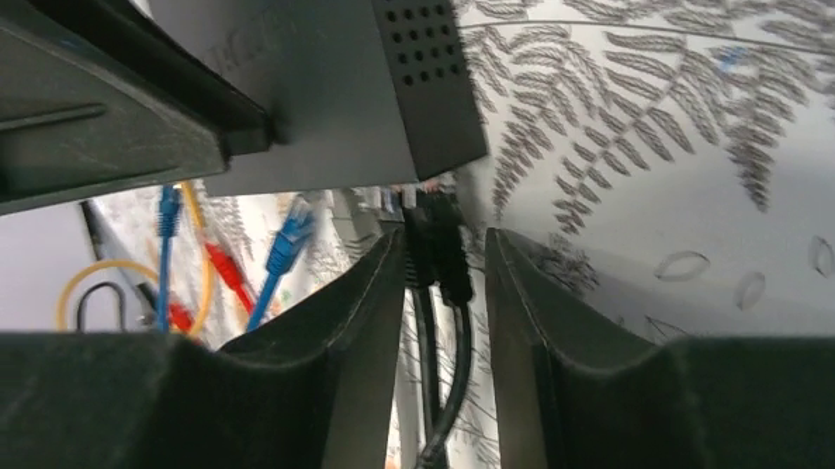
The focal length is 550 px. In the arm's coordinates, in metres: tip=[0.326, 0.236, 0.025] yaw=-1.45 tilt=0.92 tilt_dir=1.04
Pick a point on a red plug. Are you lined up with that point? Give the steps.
Red plug: pixel (229, 271)
Spot straight below the gripper: (457, 237)
Error right in the picture ≈ -0.195 m
Error up in the picture ≈ -0.100 m
Picture right, in the arm's axes = (cos(yaw), sin(yaw)) = (cos(-1.45), sin(-1.45)) = (0.121, -0.993)
Picture up, in the arm's axes = (-sin(yaw), cos(yaw)) = (0.993, 0.121)
Move = error right × picture right + error up × picture up = -0.195 × (0.121, -0.993) + (-0.100) × (0.993, 0.121) = (-0.123, 0.182) m
Target = tip + move = (0.326, 0.236) + (-0.123, 0.182) = (0.203, 0.418) m
Distance to move = √((-0.123)² + 0.182²) = 0.220 m
Lined up (within 0.02 m)? 0.220 ≥ 0.02, so no
